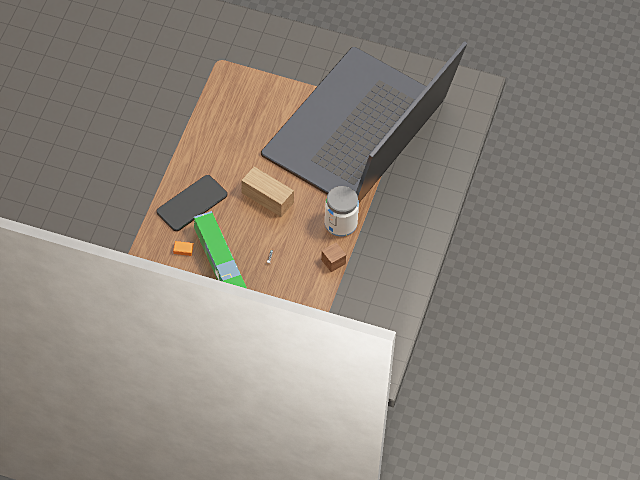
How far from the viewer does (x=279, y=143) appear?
4.481 meters

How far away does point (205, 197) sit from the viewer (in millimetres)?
4406

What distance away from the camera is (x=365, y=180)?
4.309 m

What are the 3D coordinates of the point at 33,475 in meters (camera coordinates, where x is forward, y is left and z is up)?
(4.690, 0.641, -0.527)

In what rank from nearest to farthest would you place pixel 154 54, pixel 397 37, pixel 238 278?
pixel 238 278 → pixel 154 54 → pixel 397 37

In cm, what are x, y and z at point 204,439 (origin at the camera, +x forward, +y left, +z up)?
(426.7, 23.5, -40.6)

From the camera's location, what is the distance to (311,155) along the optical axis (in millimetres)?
4467

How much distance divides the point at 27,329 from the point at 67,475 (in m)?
0.620

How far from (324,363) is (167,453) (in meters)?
0.656

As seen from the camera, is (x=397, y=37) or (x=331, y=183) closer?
(x=331, y=183)

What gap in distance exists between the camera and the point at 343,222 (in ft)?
14.174

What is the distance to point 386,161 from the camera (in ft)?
14.421

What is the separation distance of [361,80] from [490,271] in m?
0.727

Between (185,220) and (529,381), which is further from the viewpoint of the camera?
(529,381)

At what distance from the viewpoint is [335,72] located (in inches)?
180.65

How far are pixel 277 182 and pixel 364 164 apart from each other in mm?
202

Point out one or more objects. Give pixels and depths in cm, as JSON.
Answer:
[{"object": "phone", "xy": [191, 203], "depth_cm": 439.7}, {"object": "box", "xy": [217, 250], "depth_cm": 429.1}]

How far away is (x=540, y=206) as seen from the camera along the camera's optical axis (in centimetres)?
518.0
